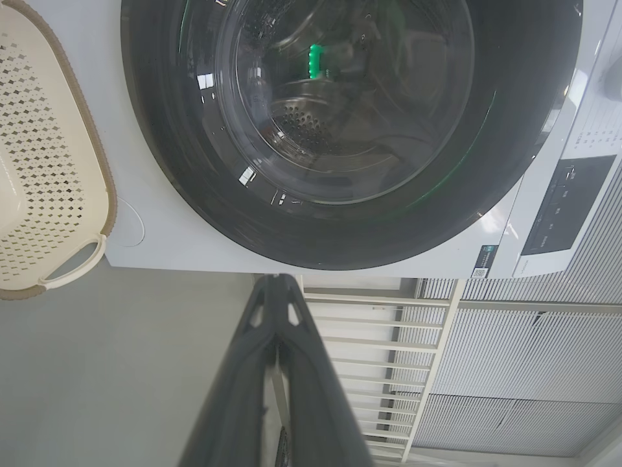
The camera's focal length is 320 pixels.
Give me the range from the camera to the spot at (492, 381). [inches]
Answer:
It's 65.2 in away.
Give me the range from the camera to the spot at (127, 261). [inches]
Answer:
It's 21.5 in away.
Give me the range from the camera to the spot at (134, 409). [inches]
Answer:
It's 26.4 in away.
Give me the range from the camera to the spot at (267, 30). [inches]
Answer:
It's 14.3 in away.
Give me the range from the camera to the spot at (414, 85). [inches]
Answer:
It's 15.1 in away.
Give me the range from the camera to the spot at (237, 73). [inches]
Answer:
It's 15.2 in away.
